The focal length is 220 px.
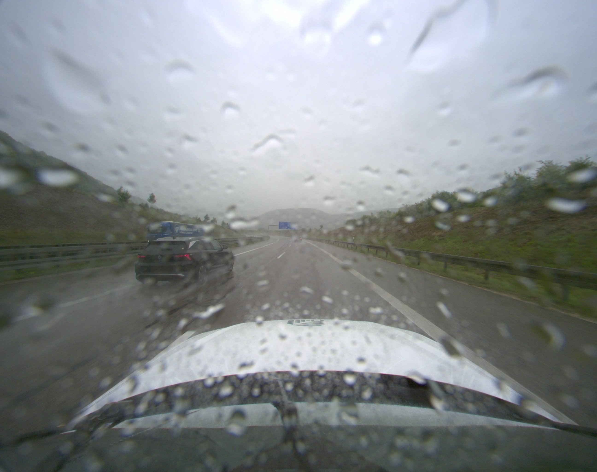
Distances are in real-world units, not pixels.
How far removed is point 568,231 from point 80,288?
15.8 m

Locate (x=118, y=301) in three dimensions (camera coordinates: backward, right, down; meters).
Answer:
(-4.87, -4.03, 1.43)

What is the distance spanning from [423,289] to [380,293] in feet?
4.53

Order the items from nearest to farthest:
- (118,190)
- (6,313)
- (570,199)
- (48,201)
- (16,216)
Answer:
(6,313)
(570,199)
(16,216)
(48,201)
(118,190)

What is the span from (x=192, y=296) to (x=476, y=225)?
16997 mm

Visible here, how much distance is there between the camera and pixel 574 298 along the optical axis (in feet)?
17.7

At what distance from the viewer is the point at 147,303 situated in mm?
4962

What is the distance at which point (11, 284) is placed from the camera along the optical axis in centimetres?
778

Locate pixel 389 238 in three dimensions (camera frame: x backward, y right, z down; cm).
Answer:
(-2517, 982, 45)

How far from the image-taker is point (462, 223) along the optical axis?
1653 cm

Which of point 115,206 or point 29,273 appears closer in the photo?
point 29,273

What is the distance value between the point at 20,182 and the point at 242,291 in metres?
65.0

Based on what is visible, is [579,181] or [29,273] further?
[579,181]

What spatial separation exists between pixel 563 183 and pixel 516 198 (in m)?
2.19

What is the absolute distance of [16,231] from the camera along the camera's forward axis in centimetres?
2683

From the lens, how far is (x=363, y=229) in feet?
139

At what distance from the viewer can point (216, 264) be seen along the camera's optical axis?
25.9ft

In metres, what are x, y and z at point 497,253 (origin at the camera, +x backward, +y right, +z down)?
(-10.31, 8.99, 0.86)

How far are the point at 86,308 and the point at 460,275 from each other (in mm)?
10781

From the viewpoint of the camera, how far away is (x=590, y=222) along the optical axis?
8553 millimetres

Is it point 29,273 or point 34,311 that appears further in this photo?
point 29,273

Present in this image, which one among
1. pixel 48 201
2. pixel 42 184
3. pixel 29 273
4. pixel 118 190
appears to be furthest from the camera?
pixel 118 190

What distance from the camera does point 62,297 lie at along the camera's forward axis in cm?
433
